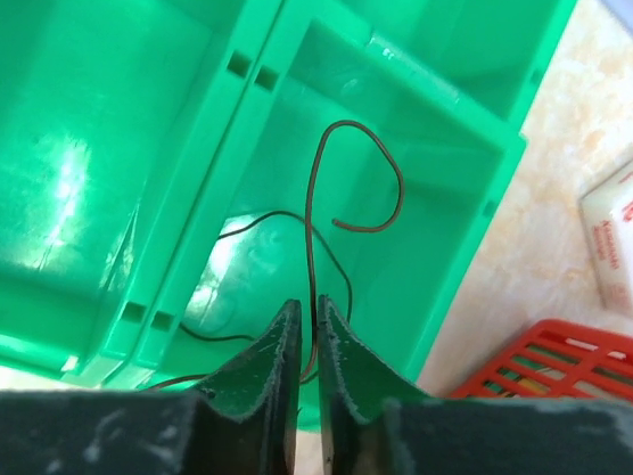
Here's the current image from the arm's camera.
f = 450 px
the depth at the spot at (519,206)? Give it in millimetres. A rough figure will do. Tell me briefly. Answer: 315 mm, roughly.
How far from the camera would you say the spot at (241,75) is? Give it in millimetres. A rough figure will do. Tell me briefly. Answer: About 146 mm.
Check whether the camera can see a green tray. Answer: yes
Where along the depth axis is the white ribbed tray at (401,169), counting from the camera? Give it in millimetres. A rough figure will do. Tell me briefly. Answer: I can't see the white ribbed tray here.
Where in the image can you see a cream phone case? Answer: No cream phone case in view, so I can't say.
